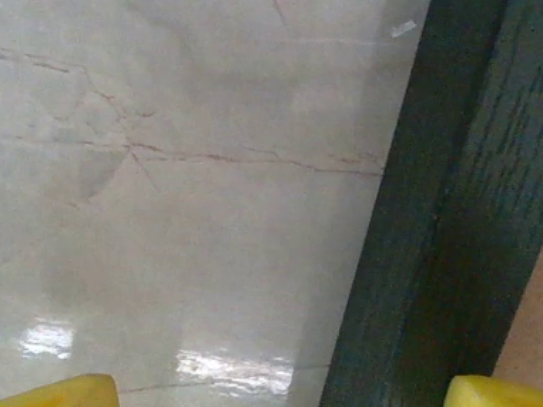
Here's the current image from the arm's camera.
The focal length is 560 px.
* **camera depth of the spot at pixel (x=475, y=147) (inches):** 3
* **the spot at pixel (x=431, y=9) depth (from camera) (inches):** 4
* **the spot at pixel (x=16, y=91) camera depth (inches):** 4
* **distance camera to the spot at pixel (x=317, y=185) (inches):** 4
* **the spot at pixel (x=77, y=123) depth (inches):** 4
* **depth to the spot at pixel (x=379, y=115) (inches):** 4
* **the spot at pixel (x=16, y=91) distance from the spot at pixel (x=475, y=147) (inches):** 3
